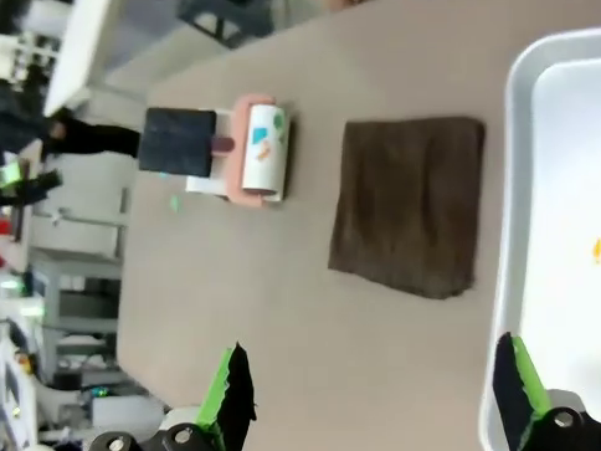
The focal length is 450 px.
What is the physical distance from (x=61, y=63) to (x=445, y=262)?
1.845 meters

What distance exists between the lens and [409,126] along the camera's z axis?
41.5cm

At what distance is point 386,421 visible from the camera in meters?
0.404

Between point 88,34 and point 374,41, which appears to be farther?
point 88,34

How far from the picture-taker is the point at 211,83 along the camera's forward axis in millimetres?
699

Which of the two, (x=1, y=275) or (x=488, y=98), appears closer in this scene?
(x=488, y=98)

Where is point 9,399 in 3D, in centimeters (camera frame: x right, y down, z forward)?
(-164.4, 99.9, 207.0)

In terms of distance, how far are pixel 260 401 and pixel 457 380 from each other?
10.53 inches

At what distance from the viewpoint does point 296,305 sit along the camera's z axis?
0.509 metres

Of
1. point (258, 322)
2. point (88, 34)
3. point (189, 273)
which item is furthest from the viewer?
point (88, 34)

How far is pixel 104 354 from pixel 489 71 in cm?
229.6

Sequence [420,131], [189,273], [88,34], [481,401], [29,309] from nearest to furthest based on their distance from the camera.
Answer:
[481,401] < [420,131] < [189,273] < [88,34] < [29,309]

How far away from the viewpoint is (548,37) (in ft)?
1.001

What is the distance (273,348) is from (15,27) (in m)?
5.622

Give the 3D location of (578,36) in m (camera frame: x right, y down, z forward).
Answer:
(0.220, -0.147, 0.288)

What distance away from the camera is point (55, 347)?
1.795 meters

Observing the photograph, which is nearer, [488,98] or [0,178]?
[488,98]

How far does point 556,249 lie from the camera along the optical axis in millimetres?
314

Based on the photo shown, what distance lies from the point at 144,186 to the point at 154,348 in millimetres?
306

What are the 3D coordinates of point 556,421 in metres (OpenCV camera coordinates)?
(0.055, 0.042, 0.080)

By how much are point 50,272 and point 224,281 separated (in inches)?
64.02

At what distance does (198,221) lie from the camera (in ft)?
2.214

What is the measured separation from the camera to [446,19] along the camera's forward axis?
0.405 meters
